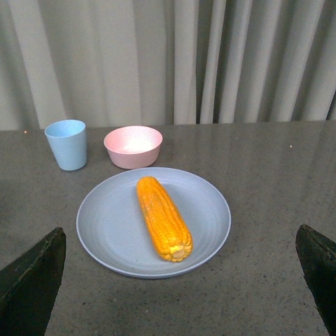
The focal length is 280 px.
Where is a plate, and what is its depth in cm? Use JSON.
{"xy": [108, 231], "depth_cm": 40.9}
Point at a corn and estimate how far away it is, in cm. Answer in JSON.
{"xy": [162, 218], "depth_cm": 36.9}
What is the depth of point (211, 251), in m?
0.363
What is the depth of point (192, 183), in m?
0.477
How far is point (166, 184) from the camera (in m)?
0.492
